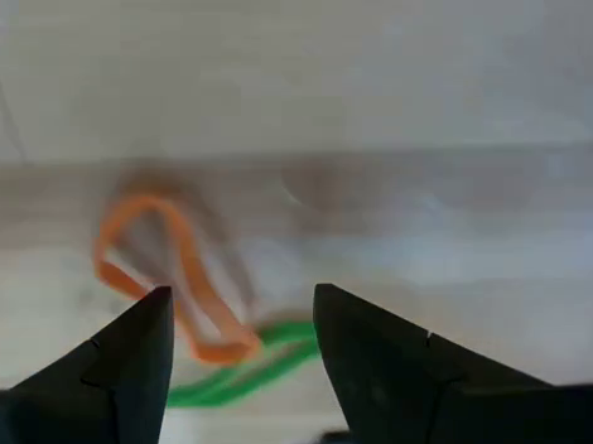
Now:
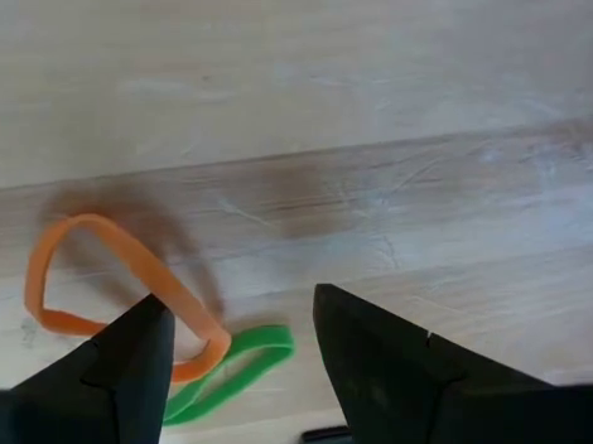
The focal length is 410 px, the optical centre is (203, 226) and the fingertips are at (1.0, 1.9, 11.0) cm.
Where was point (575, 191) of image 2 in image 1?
out of view
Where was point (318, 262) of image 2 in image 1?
[354, 260]
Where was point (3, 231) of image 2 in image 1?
[78, 200]
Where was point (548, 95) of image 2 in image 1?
out of view
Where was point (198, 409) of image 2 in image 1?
[232, 393]
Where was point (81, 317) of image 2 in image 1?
[138, 283]
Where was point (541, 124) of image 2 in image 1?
out of view
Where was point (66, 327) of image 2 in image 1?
[127, 290]
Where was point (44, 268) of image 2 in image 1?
[108, 240]
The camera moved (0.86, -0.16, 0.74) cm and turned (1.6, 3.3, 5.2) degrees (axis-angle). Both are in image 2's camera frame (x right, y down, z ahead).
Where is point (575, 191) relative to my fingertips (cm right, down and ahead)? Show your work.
Same point in image 1: out of view, so can't triangulate
Estimated depth ~ 11.3 cm
Right of the camera ~ 10.4 cm
Down from the camera ~ -1.0 cm
From the fingertips = (right, down, depth) - fingertips = (10.4, -1.0, 11.3) - (1.0, 1.9, 11.0) = (9.4, -2.9, 0.3) cm
Between the fingers? no
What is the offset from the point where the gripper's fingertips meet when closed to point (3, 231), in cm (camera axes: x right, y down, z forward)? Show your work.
Same point in image 1: (78, 200)
Lens distortion: small
Corrected for the turn = (78, 200) rotated by (-1.6, -3.3, -5.2) degrees = (50, 224)
Disparity in x = 50 - 3 = 47 px
Pixels from centre = 50 - 203 = -153 px
Depth = (focal length * move right - pixels from centre * move ahead) / disparity = (410 * 0.86 - (-153) * 0.74) / 47 = (352.6 - (-113.22)) / 47 = 465.82 / 47 = 9.9 cm
Right of the camera = (x - centre x) * depth / focal length = (3 - 203) * 9.9 / 410 = -4.8 cm
Down from the camera = (y - centre y) * depth / focal length = (231 - 226) * 9.9 / 410 = 0.1 cm
From the fingertips = (right, down, depth) - fingertips = (-4.8, 0.1, 9.9) - (1.0, 1.9, 11.0) = (-5.8, -1.8, -1.1) cm
Between the fingers? no
